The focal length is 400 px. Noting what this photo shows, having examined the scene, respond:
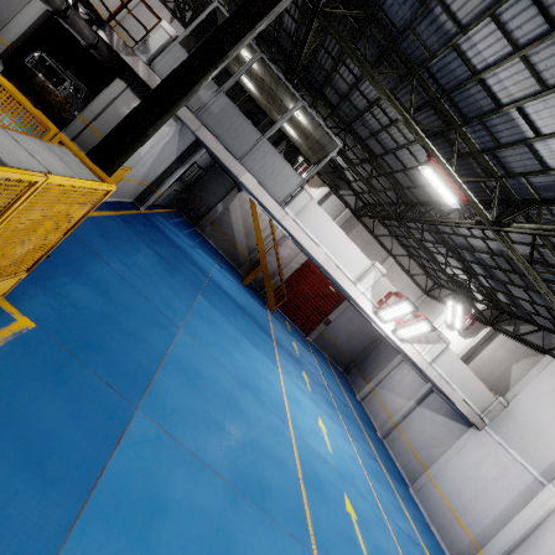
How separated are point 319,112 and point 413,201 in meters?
6.41

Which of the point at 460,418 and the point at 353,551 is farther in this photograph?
the point at 460,418

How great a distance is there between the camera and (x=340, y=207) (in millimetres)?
25888

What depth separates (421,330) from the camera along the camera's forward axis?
1391cm

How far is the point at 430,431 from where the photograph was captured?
1808cm

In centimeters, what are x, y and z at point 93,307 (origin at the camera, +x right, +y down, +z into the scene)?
(-340, 55, 767)

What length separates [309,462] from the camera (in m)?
10.1

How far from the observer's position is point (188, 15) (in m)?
23.3

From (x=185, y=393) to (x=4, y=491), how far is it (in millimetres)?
4110

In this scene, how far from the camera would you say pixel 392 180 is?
18.2 m

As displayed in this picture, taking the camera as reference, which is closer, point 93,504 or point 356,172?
point 93,504

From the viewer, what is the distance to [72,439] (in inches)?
193

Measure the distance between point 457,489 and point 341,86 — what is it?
52.2 ft

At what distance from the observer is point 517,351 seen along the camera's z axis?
17.5m

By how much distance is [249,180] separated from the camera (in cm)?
1340

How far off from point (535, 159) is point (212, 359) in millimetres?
9335

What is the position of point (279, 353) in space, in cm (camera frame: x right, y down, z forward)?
(14, 320, 1694)

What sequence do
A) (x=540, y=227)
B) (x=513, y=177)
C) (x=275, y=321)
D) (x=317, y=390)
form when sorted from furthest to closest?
(x=275, y=321)
(x=317, y=390)
(x=513, y=177)
(x=540, y=227)

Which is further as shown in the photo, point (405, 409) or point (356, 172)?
point (405, 409)

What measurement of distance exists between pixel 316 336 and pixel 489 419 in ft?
42.8

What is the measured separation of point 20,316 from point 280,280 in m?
20.3

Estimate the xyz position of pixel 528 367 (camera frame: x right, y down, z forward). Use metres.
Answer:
(10.78, 3.84, 16.43)

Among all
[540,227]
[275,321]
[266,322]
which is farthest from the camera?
[275,321]
